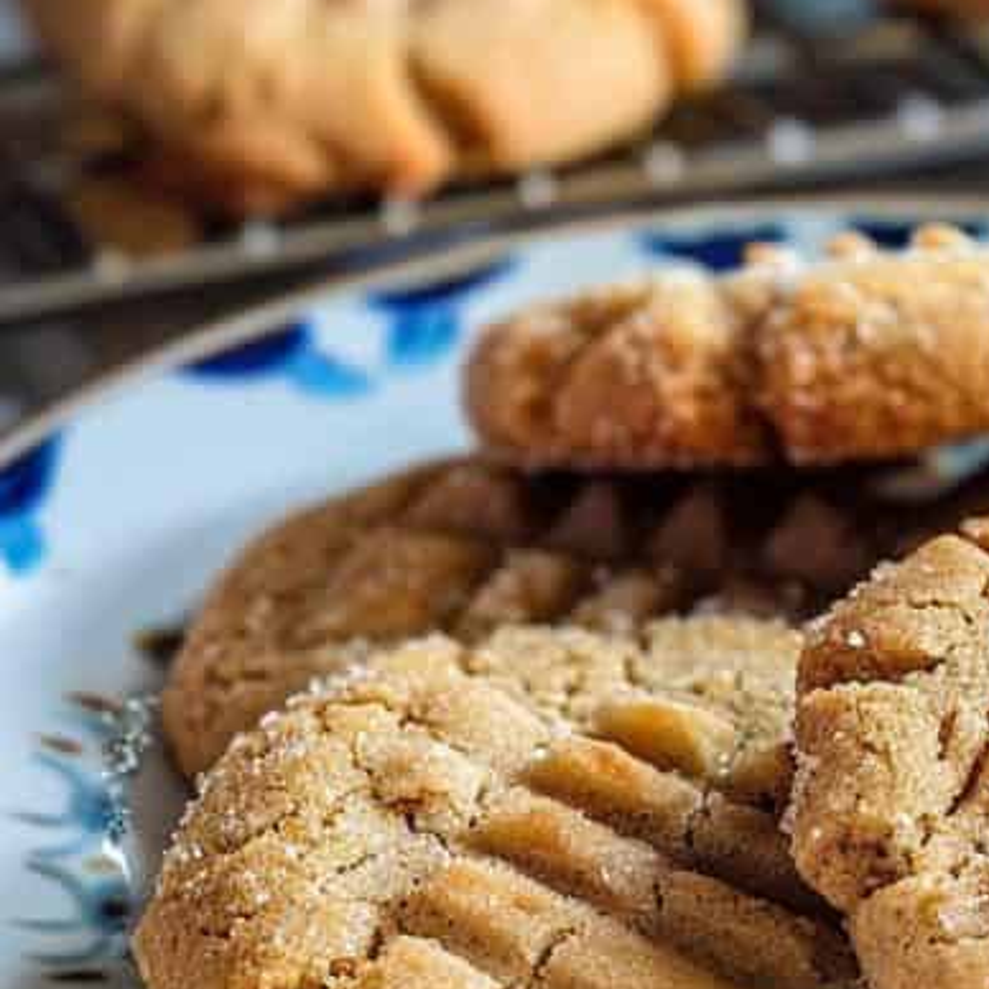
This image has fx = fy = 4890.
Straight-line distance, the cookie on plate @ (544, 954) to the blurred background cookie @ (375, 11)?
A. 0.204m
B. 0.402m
A

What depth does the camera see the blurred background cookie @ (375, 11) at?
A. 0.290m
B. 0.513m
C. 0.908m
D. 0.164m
B

